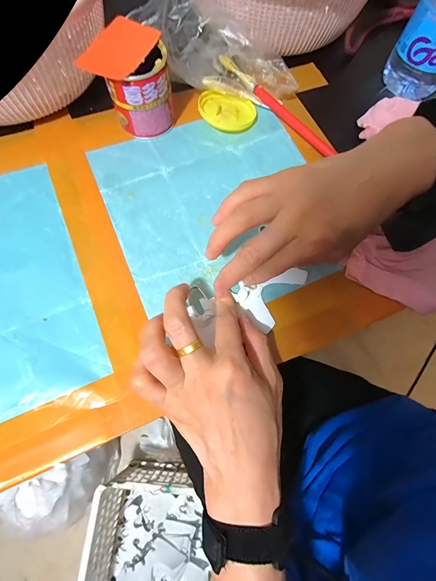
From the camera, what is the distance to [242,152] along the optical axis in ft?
1.069

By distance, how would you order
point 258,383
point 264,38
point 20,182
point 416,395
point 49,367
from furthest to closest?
point 416,395, point 264,38, point 20,182, point 49,367, point 258,383

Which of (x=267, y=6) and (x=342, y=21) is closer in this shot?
(x=267, y=6)

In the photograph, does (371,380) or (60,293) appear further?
(371,380)

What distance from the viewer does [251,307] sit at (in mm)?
267

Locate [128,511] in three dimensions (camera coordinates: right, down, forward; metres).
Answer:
(-0.248, 0.617, 0.802)

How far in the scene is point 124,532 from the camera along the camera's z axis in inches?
30.78

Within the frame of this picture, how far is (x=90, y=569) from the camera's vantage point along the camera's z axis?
2.090 ft

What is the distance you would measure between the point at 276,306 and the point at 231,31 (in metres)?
0.321

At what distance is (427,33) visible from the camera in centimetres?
30.4

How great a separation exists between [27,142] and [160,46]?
179 millimetres

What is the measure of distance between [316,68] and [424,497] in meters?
0.470

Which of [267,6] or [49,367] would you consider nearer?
[49,367]

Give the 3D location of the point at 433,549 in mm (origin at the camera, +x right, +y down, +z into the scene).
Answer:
(136, 163, 182)

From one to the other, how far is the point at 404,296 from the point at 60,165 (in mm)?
378

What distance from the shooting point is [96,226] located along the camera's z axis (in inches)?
11.38

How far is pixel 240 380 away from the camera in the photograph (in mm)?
197

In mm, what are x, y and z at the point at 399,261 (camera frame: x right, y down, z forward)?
(174, -28, 276)

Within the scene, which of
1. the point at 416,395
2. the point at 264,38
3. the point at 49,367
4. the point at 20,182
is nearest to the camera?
the point at 49,367

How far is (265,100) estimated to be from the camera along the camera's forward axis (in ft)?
1.106

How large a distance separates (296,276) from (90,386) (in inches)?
8.12

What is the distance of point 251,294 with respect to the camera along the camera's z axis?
0.891 ft

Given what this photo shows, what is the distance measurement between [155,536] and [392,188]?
0.968 meters
